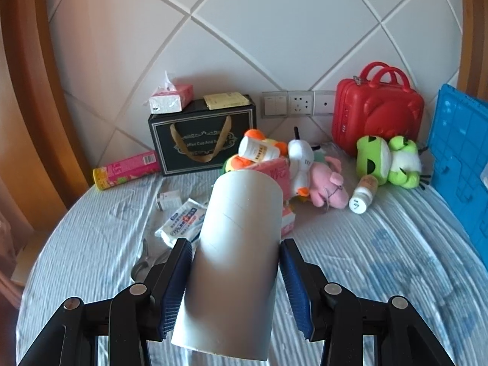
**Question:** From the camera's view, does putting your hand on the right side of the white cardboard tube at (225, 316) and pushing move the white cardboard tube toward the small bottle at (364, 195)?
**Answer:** no

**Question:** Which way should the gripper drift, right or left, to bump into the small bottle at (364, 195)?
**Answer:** right

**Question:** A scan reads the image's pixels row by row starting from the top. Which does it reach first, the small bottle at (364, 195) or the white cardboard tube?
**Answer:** the small bottle

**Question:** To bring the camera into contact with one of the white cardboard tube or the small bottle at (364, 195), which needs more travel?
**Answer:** the small bottle

